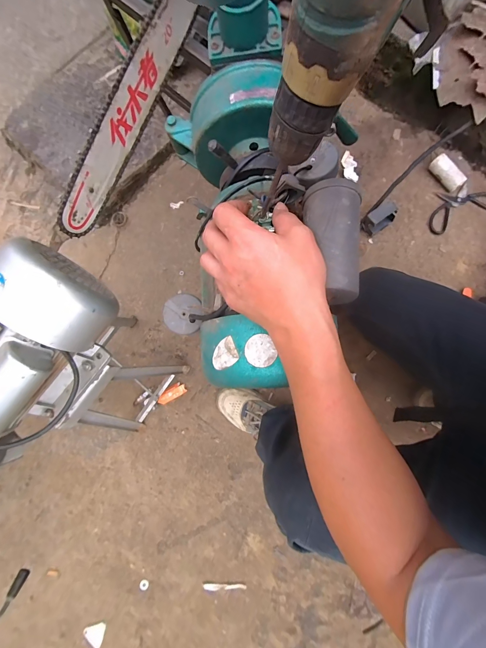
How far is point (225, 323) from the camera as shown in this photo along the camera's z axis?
29.3 cm

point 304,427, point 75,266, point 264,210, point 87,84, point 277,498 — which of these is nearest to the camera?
point 304,427

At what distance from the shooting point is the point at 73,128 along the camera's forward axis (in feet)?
2.897

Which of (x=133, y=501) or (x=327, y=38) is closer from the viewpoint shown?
(x=327, y=38)

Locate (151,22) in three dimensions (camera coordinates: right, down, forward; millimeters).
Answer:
(-139, -462, 418)

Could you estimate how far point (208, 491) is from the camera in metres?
0.741

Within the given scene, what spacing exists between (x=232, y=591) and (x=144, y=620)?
223 millimetres

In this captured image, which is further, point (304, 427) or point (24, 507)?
point (24, 507)

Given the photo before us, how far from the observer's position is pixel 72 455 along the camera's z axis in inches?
30.24

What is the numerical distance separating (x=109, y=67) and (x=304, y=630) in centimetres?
176.5

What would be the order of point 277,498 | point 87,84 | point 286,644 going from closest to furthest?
point 277,498 → point 286,644 → point 87,84

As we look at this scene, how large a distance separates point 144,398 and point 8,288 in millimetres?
525

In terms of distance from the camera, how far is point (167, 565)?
27.41 inches

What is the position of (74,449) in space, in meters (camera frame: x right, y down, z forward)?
(-0.477, 0.356, 0.774)

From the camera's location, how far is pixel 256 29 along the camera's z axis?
0.308m

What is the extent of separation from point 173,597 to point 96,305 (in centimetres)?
78.5

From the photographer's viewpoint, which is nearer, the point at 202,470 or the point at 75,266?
the point at 75,266

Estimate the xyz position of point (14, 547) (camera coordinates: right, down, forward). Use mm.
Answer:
(-602, 588, 720)

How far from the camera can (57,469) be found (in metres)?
0.761

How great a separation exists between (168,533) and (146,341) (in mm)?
524

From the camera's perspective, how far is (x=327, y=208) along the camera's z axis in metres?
0.252

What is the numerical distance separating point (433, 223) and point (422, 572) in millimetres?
832

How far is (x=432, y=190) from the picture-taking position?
0.773m
